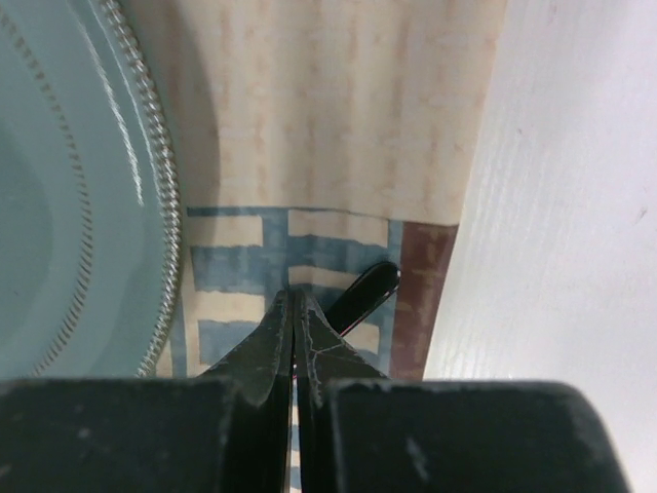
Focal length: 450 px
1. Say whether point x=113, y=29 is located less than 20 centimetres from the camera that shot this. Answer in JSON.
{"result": true}
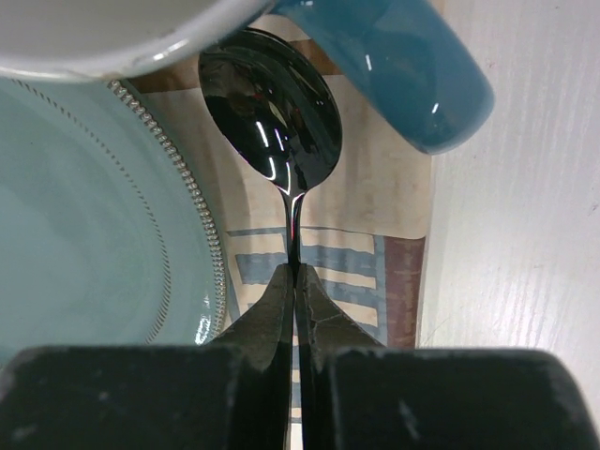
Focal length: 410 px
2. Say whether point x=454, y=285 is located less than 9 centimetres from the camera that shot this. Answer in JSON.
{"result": false}
